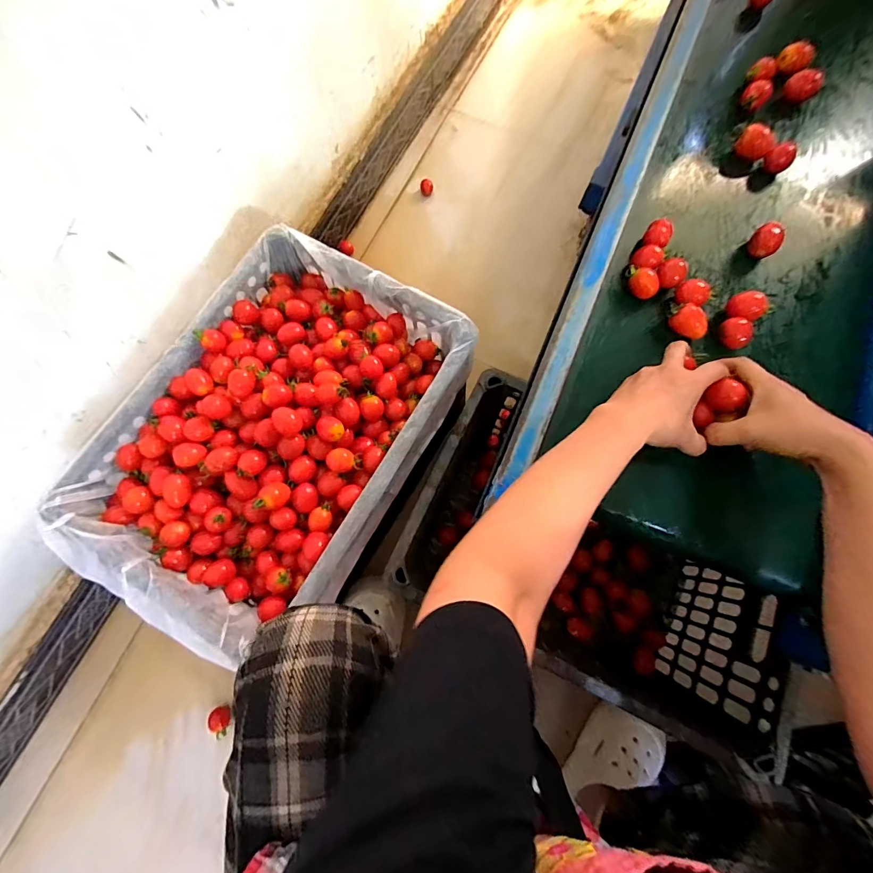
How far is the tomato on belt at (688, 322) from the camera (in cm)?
44.3
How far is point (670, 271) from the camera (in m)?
0.440
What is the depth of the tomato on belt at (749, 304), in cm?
44.4
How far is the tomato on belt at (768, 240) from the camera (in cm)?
46.5
